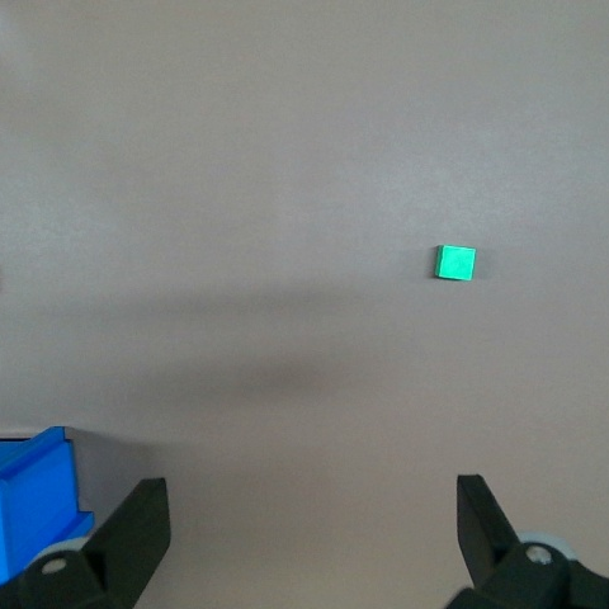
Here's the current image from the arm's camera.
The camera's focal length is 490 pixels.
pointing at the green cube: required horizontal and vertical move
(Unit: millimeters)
134mm right, then 65mm up
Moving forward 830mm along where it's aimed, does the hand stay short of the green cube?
no
